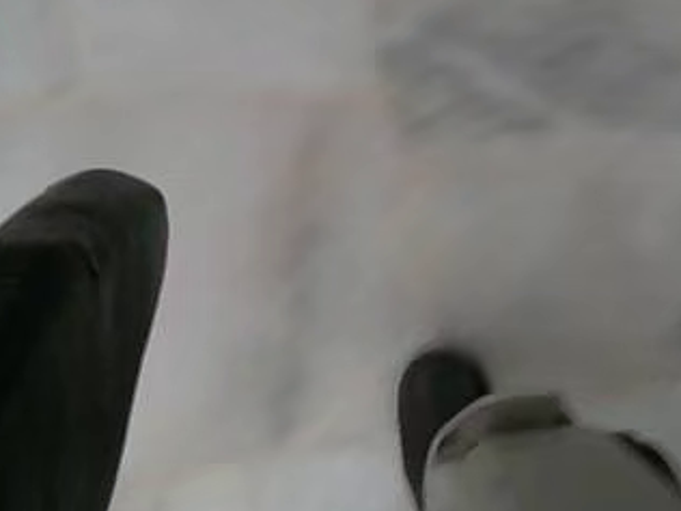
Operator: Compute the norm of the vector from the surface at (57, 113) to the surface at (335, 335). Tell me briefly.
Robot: As the crow flies, the surface at (57, 113) to the surface at (335, 335) is 10 inches.
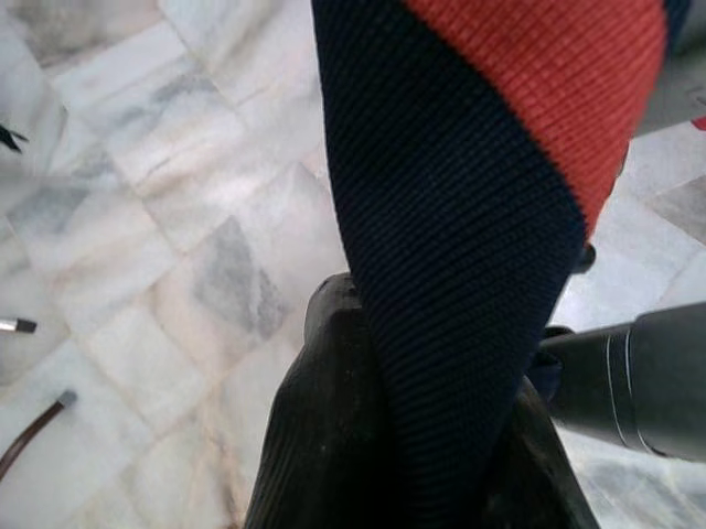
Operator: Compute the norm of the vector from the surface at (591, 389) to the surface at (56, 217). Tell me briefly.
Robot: As the crow flies, the surface at (591, 389) to the surface at (56, 217) is 39 inches.
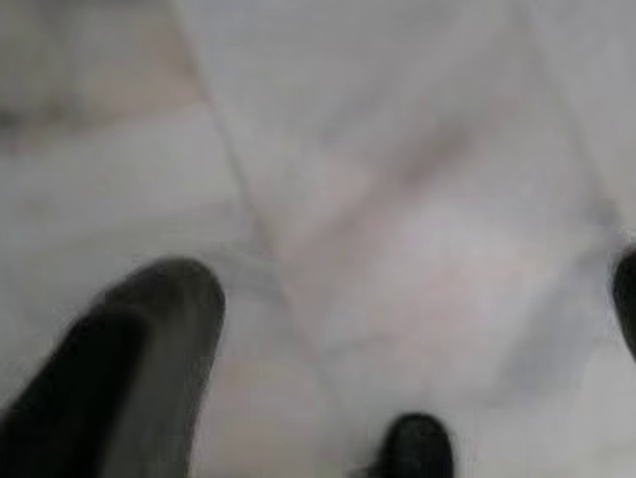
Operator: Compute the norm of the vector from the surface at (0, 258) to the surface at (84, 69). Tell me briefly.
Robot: As the crow flies, the surface at (0, 258) to the surface at (84, 69) is 9 inches.
